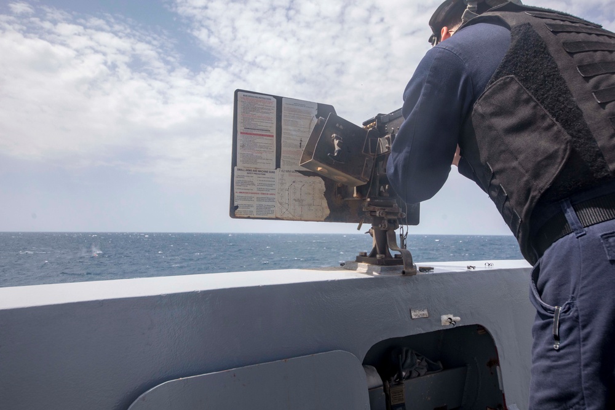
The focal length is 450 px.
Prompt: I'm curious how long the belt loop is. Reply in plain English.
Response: End to end, the belt loop spans about 0.08 m.

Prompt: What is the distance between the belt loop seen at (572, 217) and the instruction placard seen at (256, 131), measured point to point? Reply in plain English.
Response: The estimated distance from the instruction placard seen at (256, 131) to the belt loop seen at (572, 217) is 1.04 m.

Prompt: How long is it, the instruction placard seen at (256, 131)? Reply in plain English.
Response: At full length, the instruction placard seen at (256, 131) measures close to 0.26 m.

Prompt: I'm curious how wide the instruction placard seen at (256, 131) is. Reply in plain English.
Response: The physical width of the instruction placard seen at (256, 131) comes out to 0.13 m.

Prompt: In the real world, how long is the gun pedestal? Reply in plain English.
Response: In real life, the gun pedestal is about 0.29 m long.

